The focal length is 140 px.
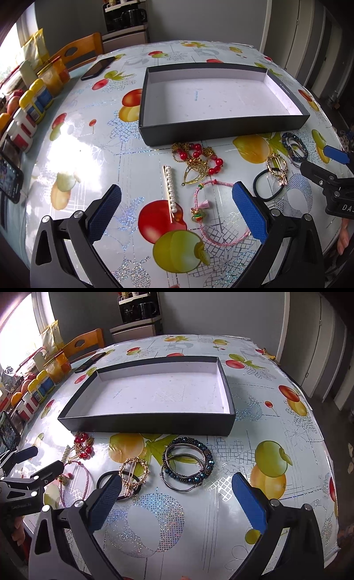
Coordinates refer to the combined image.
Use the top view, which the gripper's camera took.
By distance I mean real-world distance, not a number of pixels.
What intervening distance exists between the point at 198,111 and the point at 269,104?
0.523 feet

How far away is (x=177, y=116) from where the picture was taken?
208 millimetres

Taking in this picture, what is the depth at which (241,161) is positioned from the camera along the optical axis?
16.4 cm

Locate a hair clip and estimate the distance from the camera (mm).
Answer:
(171, 192), 145 mm

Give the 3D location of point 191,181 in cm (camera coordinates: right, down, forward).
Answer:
(1.6, 4.0, 15.1)

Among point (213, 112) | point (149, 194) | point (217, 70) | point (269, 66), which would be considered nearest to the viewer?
point (149, 194)

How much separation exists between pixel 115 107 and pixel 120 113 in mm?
26

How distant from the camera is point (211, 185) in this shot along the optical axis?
0.492 ft

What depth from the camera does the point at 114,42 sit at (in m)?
0.736

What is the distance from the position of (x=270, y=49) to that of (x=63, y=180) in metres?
2.420

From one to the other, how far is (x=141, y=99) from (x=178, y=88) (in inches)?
3.89

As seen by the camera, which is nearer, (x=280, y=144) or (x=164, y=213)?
(x=164, y=213)

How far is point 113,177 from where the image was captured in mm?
159

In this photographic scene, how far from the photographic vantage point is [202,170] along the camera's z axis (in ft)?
0.513

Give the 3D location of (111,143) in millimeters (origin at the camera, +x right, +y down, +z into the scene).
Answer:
(-100, -6, 189)

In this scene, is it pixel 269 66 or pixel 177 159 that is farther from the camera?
pixel 269 66

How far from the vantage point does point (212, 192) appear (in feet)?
0.477

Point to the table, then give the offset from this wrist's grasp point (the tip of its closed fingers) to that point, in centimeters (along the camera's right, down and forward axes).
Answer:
(93, 141), offset (-13.7, -4.2, 6.2)

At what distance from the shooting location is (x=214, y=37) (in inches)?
41.17
